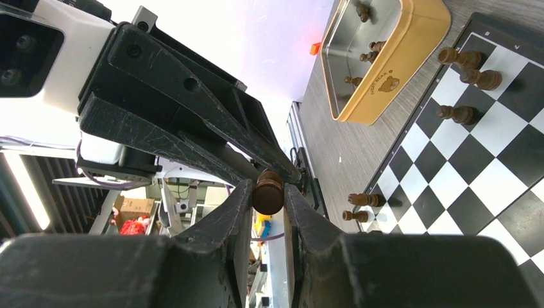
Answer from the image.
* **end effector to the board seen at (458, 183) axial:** 5.2 centimeters.
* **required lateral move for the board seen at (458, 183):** Right.
